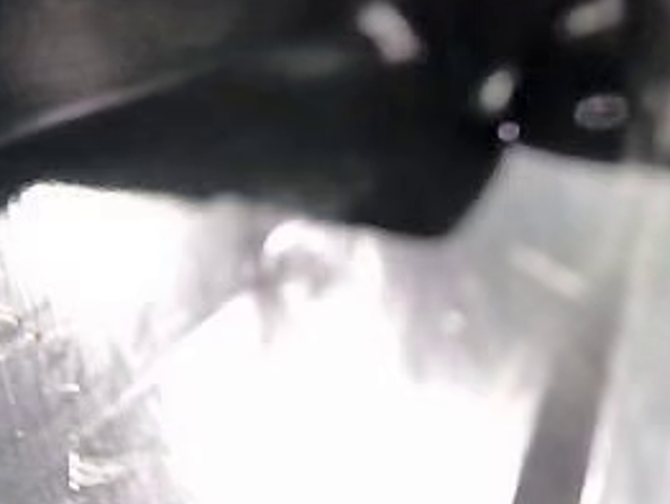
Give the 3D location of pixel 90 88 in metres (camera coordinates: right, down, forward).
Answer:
(-0.027, -0.019, 0.083)

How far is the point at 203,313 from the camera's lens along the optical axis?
0.091 m

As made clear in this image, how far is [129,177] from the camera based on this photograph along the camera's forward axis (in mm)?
88

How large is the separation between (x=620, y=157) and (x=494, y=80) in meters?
0.023

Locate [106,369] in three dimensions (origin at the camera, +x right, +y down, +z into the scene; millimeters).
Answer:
(-24, 12, 79)

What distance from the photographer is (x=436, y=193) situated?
132 mm

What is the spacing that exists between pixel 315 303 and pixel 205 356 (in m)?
0.022

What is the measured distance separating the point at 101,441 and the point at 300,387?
29 mm

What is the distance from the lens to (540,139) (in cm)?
14.2

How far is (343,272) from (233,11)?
0.040 m

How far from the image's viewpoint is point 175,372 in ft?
0.278

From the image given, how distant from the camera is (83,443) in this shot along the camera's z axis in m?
0.075

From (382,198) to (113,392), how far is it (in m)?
0.057

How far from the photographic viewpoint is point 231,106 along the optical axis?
0.322 ft

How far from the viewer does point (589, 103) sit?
13.4 centimetres

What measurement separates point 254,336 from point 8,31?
0.152 ft

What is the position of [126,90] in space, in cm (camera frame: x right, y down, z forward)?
(-2.4, -1.9, 8.7)

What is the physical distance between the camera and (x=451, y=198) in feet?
0.446
